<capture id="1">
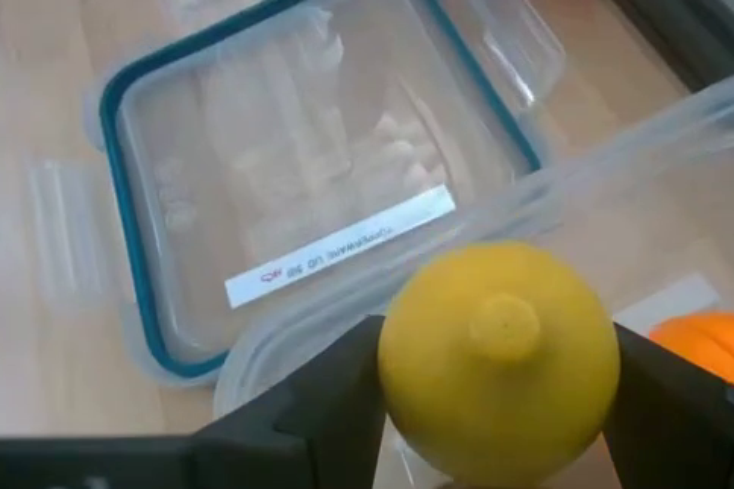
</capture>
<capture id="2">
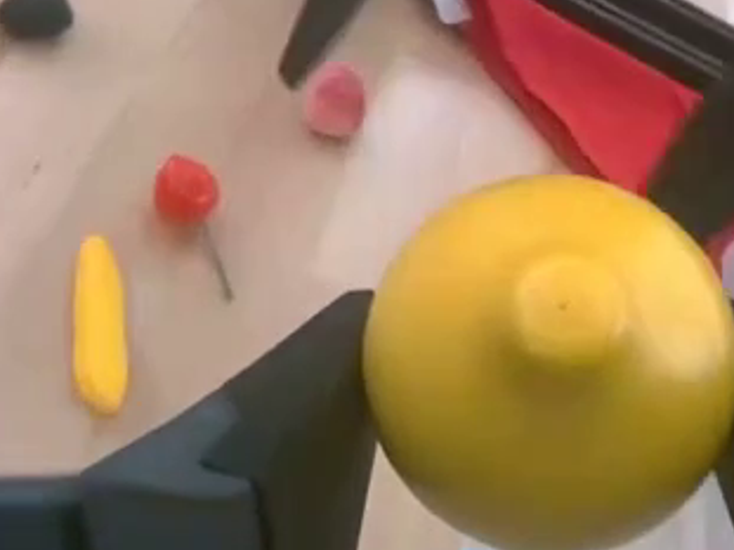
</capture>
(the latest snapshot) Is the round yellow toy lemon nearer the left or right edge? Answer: Right.
